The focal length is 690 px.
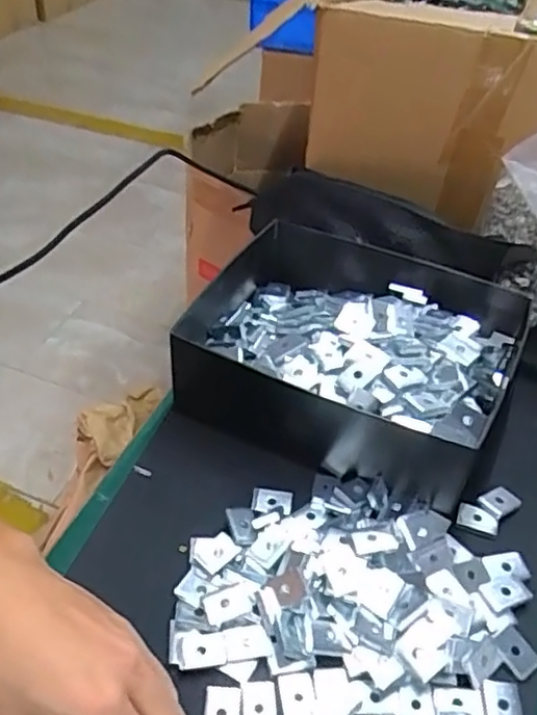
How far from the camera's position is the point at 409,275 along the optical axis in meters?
0.595

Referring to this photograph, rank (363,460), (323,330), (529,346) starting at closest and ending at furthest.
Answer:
(363,460) < (323,330) < (529,346)

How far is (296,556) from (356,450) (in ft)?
0.298

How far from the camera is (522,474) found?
517 mm

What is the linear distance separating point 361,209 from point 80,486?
0.645 m

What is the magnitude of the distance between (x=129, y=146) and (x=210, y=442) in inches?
89.32

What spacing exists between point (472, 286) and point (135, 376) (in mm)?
1202

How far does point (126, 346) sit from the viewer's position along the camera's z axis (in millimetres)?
1754

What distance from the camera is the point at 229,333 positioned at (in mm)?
539

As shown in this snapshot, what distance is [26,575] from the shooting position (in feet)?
1.134

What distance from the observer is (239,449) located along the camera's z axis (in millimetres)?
534

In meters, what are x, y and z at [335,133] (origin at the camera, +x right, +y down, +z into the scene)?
(0.079, -0.267, 0.834)

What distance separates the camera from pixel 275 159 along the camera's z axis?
1468 mm

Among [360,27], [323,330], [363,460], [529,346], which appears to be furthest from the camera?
[360,27]

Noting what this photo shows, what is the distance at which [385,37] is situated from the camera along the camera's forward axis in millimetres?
689

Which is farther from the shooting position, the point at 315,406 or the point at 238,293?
the point at 238,293

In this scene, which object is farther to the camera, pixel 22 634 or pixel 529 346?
pixel 529 346

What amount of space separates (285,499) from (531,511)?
17.6 centimetres

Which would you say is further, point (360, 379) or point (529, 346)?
point (529, 346)

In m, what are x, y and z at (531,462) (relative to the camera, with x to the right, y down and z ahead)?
(0.199, 0.080, 0.525)

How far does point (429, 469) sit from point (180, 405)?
0.201 meters

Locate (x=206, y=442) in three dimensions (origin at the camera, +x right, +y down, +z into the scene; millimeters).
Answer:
(-49, 67, 538)

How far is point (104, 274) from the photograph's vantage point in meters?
2.066
